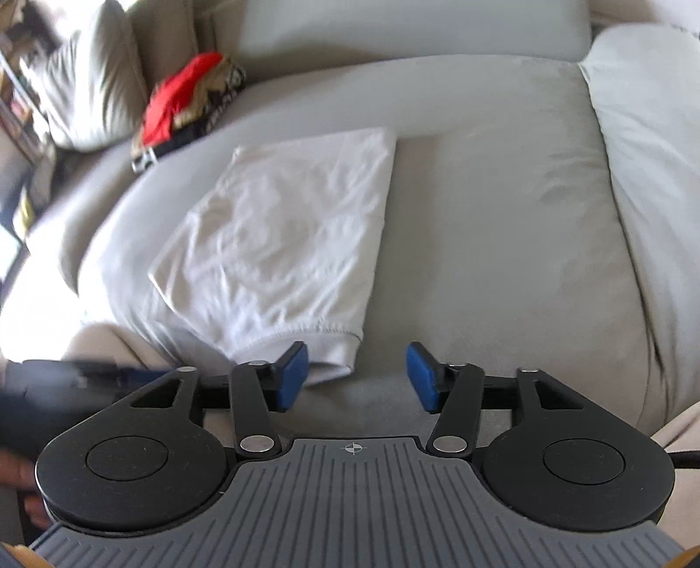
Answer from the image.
**Question:** Answer this for the image: the grey sofa seat at (502, 227) closer to the camera than the point at (422, 158)?
**Answer:** Yes

**Question:** Measure the grey sofa seat at (502, 227) to the point at (182, 213), straight line. Report lengths in centimeters.
**Answer:** 36.8

**Question:** Estimate how far the white T-shirt at (280, 244) lies from the point at (423, 469) in the physical scene. Report lengths in centimeters.
**Answer:** 23.7

**Question:** Q: distance between the point at (170, 304) and the point at (495, 541), in centimeters?
**Answer:** 28.8

**Question:** Work out whether the white T-shirt at (280, 244) or the point at (182, 213) is the more distant one.
**Answer:** point at (182, 213)

**Question:** Is the point at (495, 541) less than 2 cm from the camera?
**Answer:** No

**Question:** closer one? the point at (423, 469) / the point at (170, 304)
**Answer:** point at (423, 469)

